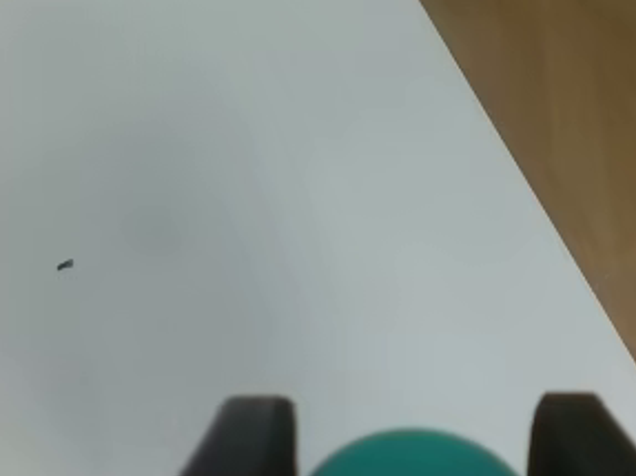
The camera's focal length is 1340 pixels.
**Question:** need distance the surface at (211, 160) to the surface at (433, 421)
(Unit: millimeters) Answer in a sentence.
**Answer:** The surface at (211, 160) and the surface at (433, 421) sit about 158 millimeters from each other.

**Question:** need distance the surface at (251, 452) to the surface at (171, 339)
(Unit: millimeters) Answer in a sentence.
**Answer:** The surface at (251, 452) and the surface at (171, 339) sit about 420 millimeters from each other.

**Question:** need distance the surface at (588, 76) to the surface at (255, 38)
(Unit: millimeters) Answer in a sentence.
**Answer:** The surface at (588, 76) and the surface at (255, 38) sit about 2111 millimeters from each other.

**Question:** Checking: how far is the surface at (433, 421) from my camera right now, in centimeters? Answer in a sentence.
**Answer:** Seen from the camera, the surface at (433, 421) lies at a depth of 61.9 centimeters.

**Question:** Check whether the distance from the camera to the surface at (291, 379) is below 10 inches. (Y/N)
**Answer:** N

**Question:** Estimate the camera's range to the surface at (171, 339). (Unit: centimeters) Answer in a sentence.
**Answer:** The surface at (171, 339) is at a depth of 52.5 centimeters.

